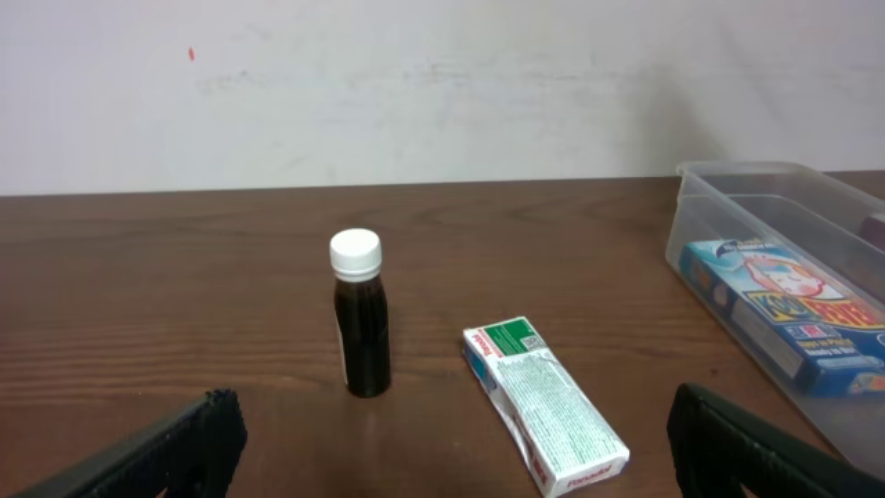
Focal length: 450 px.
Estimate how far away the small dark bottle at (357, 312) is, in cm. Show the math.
Physical size ~ 3.0 cm
Opposite edges: (337, 314), (386, 310)
Size in the image = sqrt((386 - 337)**2 + (314 - 310)**2) = 49 px
Depth = focal length * physical size / size in the image = 450 * 3.0 / 49 = 27.6 cm
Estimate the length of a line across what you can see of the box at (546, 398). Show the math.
Physical size ~ 5.0 cm
Opposite edges: (505, 424), (574, 382)
Size in the image = sqrt((574 - 505)**2 + (424 - 382)**2) = 81 px
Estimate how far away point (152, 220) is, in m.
0.521
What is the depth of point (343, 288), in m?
0.264
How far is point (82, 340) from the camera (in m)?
0.349
